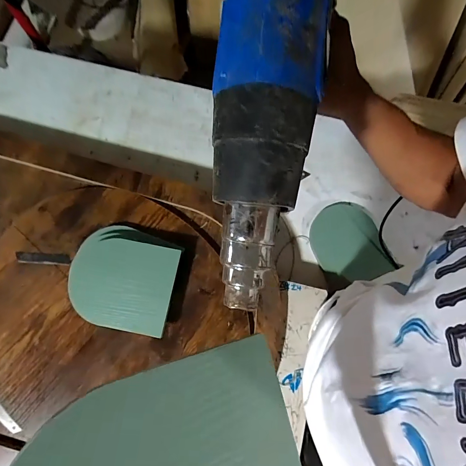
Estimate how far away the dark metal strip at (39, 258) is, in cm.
57.4
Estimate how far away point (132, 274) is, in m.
0.521
